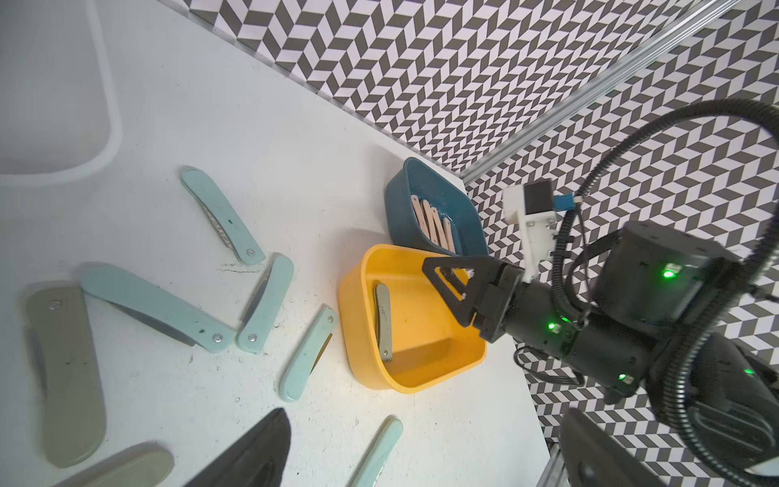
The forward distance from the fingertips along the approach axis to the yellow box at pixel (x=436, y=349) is 0.279 metres.
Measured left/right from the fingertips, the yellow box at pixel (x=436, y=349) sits 0.041 metres to the right.
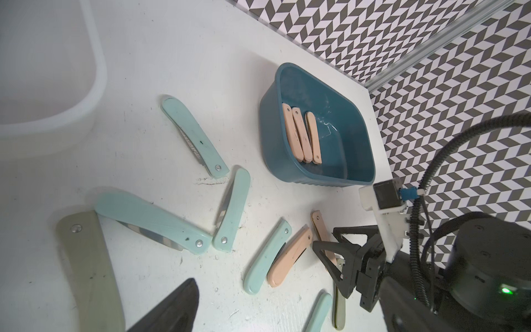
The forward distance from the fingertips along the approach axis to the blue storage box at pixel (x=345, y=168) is 0.328 metres.
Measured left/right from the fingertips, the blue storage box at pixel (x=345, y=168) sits 0.149 metres to the right.
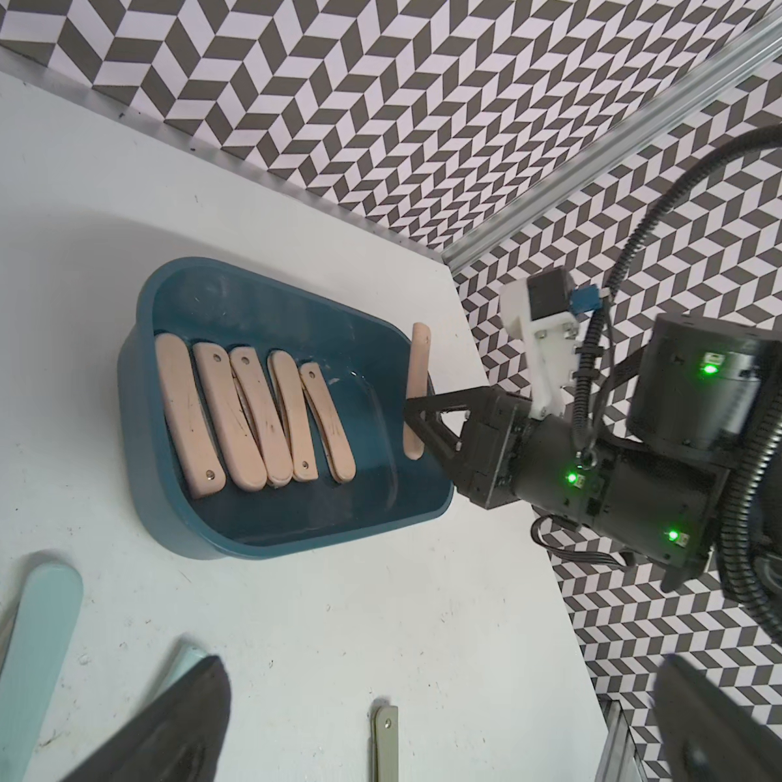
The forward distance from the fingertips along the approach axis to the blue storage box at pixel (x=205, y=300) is 0.222 metres.
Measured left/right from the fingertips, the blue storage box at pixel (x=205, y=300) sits 0.141 metres to the left.
